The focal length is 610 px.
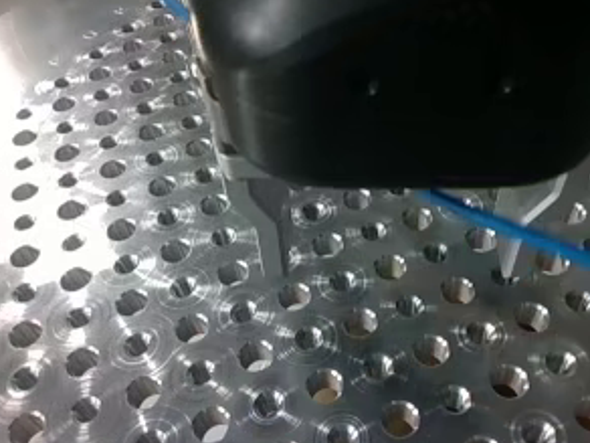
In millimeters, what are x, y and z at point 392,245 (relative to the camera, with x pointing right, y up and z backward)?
(28, -7, -177)

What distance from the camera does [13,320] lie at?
6.93 inches

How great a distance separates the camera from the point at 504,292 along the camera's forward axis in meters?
0.162

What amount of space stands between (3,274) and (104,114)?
0.237 ft

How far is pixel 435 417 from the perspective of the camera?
141 millimetres

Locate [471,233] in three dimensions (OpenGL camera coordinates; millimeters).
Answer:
(52, -4, -176)

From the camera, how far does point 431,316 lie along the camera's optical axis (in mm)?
159

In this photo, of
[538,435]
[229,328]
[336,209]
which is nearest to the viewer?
[538,435]

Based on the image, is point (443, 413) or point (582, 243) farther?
point (582, 243)

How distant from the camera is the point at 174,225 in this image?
0.631 ft

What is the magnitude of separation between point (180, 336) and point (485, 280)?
0.276ft

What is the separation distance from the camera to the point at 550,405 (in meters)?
0.140

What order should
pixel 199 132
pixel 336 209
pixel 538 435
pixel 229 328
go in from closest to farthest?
pixel 538 435 → pixel 229 328 → pixel 336 209 → pixel 199 132

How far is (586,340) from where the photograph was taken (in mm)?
149

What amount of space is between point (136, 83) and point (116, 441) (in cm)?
14.3

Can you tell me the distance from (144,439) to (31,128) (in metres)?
0.133

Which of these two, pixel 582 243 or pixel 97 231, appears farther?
pixel 97 231

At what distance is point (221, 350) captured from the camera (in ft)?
0.529

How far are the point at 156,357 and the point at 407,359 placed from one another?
65mm

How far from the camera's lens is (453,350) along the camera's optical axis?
0.499 feet

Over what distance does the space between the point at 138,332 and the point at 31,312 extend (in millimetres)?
33

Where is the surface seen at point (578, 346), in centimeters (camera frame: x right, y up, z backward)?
(7.1, -3.1, -14.8)

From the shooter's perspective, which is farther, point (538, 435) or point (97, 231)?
point (97, 231)
